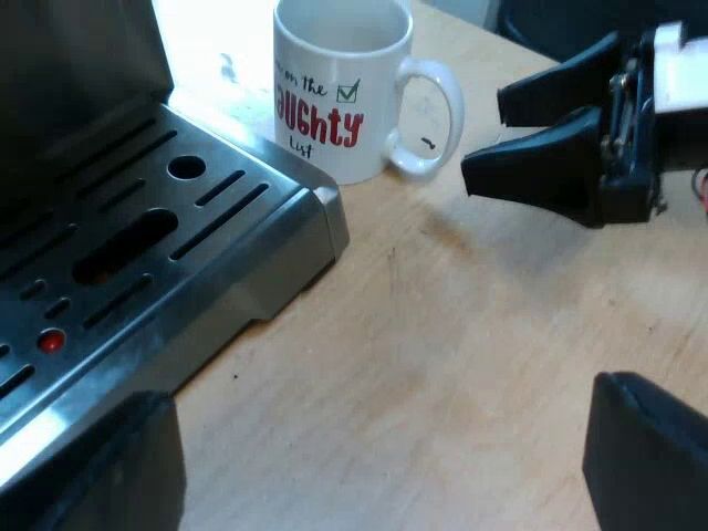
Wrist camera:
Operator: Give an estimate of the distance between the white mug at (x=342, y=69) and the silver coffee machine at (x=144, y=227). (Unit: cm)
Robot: 14 cm
